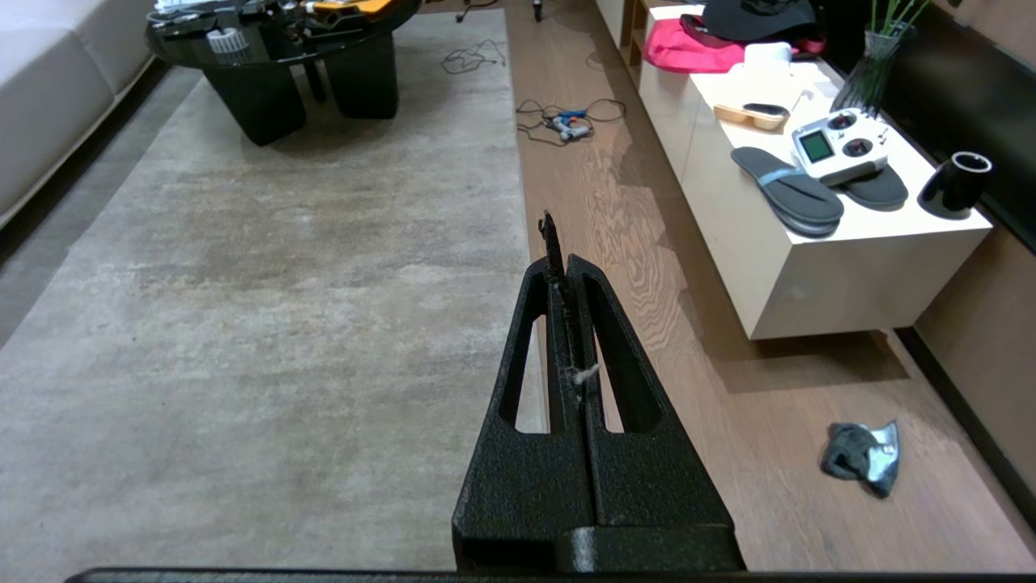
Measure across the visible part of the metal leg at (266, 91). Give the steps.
Actual size ≈ 24.5 cm
Edges: (230, 110), (293, 79)
Apparent size = √((293 − 230)² + (110 − 79)²) = 70 px
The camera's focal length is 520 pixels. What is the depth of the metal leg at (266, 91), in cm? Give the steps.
Depth = focal length × actual size ÷ apparent size = 520 × 24.5 ÷ 70 = 182.0 cm
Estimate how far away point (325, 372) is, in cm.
125.9
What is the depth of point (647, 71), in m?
1.76
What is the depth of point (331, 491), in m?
1.07
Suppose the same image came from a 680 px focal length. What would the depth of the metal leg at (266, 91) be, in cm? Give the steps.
Depth = focal length × actual size ÷ apparent size = 680 × 24.5 ÷ 70 = 238.0 cm
